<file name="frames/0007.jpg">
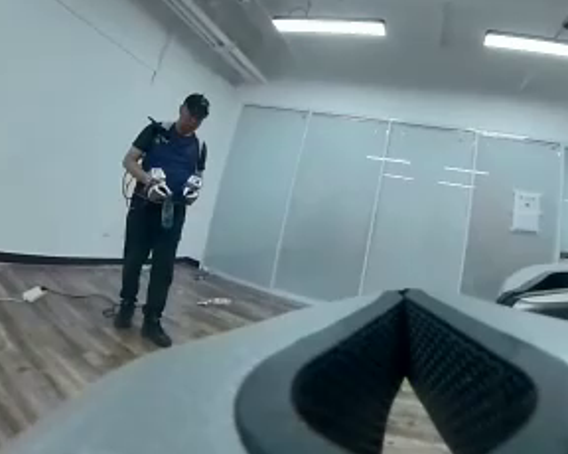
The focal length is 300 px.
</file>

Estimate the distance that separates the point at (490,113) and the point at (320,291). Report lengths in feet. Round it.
10
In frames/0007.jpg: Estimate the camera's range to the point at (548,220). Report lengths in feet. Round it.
8
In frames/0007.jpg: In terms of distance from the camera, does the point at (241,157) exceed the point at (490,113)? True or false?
true
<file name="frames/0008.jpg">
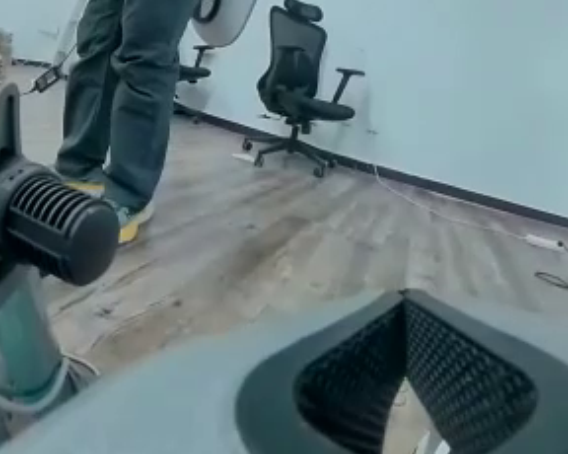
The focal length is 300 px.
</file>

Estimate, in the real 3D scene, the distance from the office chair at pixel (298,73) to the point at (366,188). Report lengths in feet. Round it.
3
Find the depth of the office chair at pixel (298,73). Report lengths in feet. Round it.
7
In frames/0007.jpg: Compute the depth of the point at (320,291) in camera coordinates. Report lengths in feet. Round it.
12
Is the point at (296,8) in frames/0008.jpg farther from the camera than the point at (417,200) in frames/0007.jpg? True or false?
false
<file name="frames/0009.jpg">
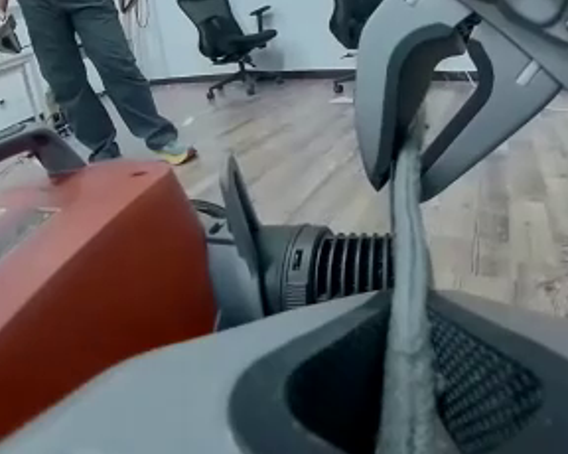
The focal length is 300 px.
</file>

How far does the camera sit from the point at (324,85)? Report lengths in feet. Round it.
8
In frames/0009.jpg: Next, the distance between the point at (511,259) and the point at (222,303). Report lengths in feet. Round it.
2
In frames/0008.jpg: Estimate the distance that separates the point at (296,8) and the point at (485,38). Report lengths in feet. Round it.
5
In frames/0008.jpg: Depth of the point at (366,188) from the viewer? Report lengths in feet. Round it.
6
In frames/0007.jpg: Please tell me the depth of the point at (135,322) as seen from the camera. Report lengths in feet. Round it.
8
